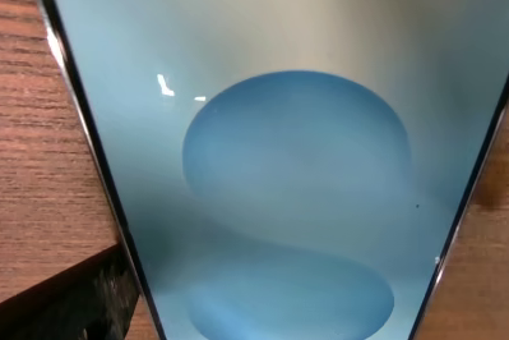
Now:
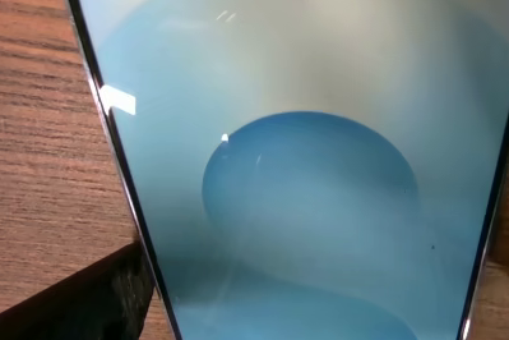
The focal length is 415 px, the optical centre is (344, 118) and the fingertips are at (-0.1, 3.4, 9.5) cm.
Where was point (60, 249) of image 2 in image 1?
[60, 226]
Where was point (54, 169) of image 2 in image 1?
[49, 142]
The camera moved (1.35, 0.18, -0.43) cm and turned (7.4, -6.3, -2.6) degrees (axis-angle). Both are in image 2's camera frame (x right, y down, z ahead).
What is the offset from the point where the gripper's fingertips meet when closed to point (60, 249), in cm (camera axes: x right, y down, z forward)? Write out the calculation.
Match in image 1: (60, 226)
Lens distortion: small
Corrected for the turn = (60, 226) rotated by (-7.4, 6.3, 2.6) degrees = (108, 264)
Disparity in x = 108 − 60 = 48 px
Pixels from centre = 108 − 344 = -236 px
Depth = (focal length × move right − pixels from centre × move ahead) ÷ disparity = (415 × 1.35 − (-236) × (-0.43)) ÷ 48 = (560.25 − 101.48) ÷ 48 = 458.77 ÷ 48 = 9.6 cm
Right of the camera = (x − centre x) × depth ÷ focal length = (60 − 344) × 9.6 ÷ 415 = -6.6 cm
Down from the camera = (y − centre y) × depth ÷ focal length = (249 − 118) × 9.6 ÷ 415 = 3.0 cm
From the fingertips = (right, down, depth) − fingertips = (-6.6, 3.0, 9.6) − (-0.1, 3.4, 9.5) = (-6.5, -0.4, 0.1) cm
If I closed now, would that point be between the fingertips? no
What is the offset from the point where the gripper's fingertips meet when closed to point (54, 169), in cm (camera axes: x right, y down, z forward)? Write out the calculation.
Match in image 1: (49, 142)
Lens distortion: small
Corrected for the turn = (49, 142) rotated by (-7.4, 6.3, 2.6) degrees = (108, 181)
Disparity in x = 108 − 54 = 54 px
Pixels from centre = 108 − 344 = -236 px
Depth = (focal length × move right − pixels from centre × move ahead) ÷ disparity = (415 × 1.35 − (-236) × (-0.43)) ÷ 54 = (560.25 − 101.48) ÷ 54 = 458.77 ÷ 54 = 8.5 cm
Right of the camera = (x − centre x) × depth ÷ focal length = (54 − 344) × 8.5 ÷ 415 = -5.9 cm
Down from the camera = (y − centre y) × depth ÷ focal length = (169 − 118) × 8.5 ÷ 415 = 1.0 cm
From the fingertips = (right, down, depth) − fingertips = (-5.9, 1.0, 8.5) − (-0.1, 3.4, 9.5) = (-5.8, -2.4, -1.0) cm
If I closed now, would that point be between the fingertips? no
